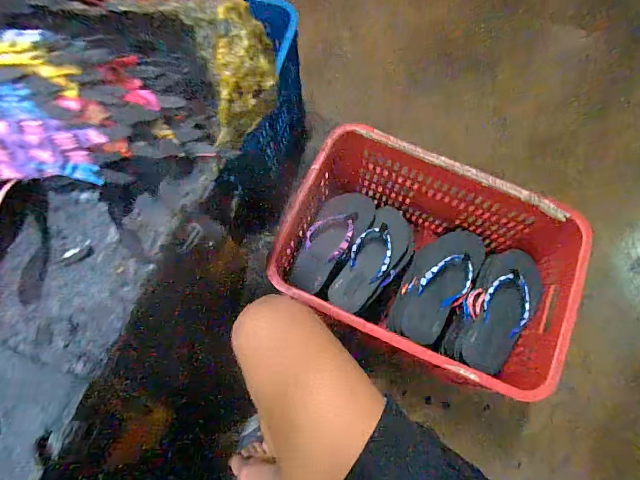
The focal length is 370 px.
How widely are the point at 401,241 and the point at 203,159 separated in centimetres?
55.9

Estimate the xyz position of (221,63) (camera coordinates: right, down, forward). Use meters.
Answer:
(-0.086, -0.157, 0.334)

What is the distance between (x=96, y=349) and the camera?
335mm

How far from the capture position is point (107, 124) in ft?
1.00

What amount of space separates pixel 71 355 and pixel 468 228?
73.4 centimetres

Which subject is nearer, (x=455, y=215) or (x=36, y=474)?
(x=36, y=474)

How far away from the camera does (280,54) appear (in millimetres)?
766

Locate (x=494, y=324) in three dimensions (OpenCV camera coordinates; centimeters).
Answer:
(33.7, 16.3, 70.1)

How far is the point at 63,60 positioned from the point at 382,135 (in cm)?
54.5

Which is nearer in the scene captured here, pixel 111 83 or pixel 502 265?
pixel 111 83

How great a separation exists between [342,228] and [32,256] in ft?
1.67

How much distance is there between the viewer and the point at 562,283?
66.8cm

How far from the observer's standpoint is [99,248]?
0.35 m

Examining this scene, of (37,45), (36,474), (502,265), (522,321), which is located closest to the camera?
(37,45)

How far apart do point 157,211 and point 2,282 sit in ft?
0.46

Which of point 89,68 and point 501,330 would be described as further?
point 501,330

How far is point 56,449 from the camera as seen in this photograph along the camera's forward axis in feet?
1.04

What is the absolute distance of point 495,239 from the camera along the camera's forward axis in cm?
77.5

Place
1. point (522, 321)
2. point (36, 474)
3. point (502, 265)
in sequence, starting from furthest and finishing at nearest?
point (502, 265) > point (522, 321) > point (36, 474)

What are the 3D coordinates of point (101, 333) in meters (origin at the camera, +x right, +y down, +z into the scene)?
(-0.194, 0.084, 0.339)

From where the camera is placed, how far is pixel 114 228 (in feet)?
1.17

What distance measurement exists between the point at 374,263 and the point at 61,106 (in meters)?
0.62

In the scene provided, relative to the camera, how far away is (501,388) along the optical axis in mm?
580
